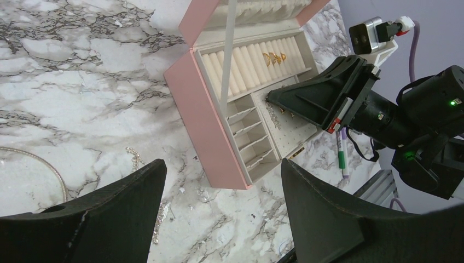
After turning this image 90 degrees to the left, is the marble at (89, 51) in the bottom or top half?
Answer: Bottom.
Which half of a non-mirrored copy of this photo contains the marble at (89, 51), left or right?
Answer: Left.
